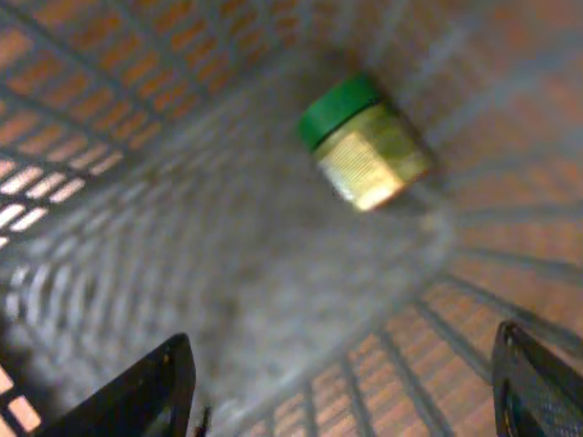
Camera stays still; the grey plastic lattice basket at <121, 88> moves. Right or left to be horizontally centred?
right
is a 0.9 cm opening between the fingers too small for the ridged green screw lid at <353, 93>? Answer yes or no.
yes
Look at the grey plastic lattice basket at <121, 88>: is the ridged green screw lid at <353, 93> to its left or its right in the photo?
right
